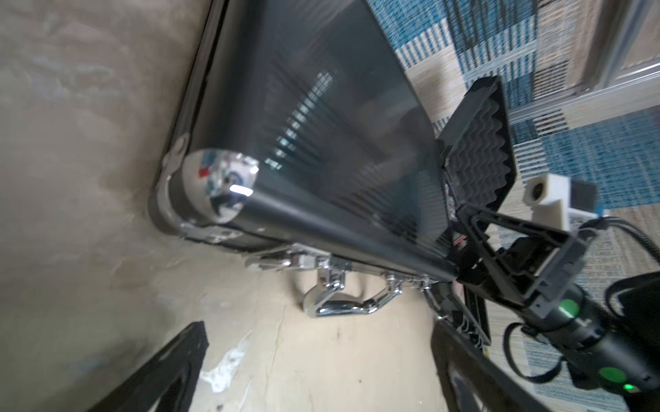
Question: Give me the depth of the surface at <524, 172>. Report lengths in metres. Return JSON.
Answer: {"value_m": 0.676}

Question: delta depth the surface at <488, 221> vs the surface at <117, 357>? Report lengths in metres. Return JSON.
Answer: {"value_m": 0.134}

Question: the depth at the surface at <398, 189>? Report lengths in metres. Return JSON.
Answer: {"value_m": 0.179}

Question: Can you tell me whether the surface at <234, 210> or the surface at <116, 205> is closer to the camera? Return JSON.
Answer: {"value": "surface at <234, 210>"}

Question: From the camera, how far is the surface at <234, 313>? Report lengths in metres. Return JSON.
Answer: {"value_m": 0.121}

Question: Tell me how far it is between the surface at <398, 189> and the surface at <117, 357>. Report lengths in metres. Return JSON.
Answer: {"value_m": 0.177}

